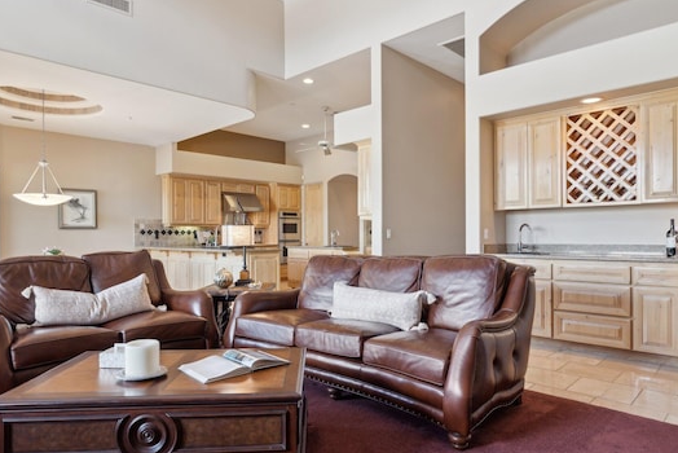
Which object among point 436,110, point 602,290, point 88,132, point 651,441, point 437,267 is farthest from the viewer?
point 88,132

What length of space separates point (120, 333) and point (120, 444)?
1.43 m

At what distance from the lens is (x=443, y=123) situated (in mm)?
6156

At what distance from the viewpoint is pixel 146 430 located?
173 centimetres

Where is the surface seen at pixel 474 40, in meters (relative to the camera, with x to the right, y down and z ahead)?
(1.41, -1.93, 4.62)

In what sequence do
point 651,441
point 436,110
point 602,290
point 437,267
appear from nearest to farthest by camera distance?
point 651,441 → point 437,267 → point 602,290 → point 436,110

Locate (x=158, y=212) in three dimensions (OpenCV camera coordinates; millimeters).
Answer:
(-3479, -259, 8529)

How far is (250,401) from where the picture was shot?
1.74 m

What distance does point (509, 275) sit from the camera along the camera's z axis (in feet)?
9.49

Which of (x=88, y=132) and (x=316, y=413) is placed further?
(x=88, y=132)

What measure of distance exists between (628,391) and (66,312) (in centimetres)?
398

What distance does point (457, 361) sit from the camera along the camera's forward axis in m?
2.19

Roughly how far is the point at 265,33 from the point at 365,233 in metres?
3.31

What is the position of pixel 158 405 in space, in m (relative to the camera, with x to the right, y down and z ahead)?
(-0.71, 0.70, 1.72)

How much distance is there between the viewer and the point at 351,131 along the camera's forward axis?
5642 millimetres

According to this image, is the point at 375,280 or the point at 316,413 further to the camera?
the point at 375,280

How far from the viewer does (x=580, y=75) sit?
397cm

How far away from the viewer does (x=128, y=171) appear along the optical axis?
320 inches

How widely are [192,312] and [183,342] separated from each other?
0.92 ft

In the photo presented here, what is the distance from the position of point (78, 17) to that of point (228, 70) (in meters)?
1.74

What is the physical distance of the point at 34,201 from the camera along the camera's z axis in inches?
216

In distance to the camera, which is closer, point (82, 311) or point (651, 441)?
point (651, 441)

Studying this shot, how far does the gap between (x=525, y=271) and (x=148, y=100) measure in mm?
4860
